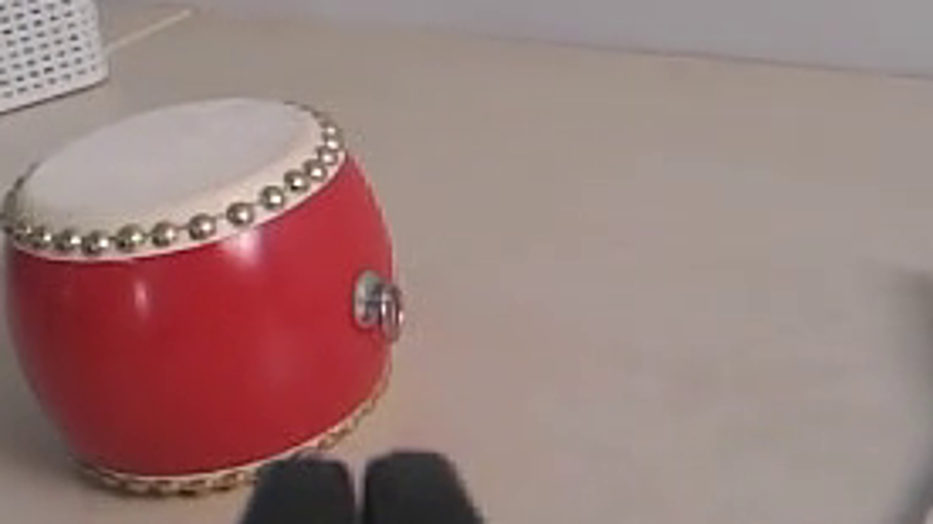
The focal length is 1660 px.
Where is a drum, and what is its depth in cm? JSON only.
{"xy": [197, 285], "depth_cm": 54.1}
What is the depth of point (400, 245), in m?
0.740
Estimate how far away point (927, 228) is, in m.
0.649
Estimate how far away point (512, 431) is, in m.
0.575
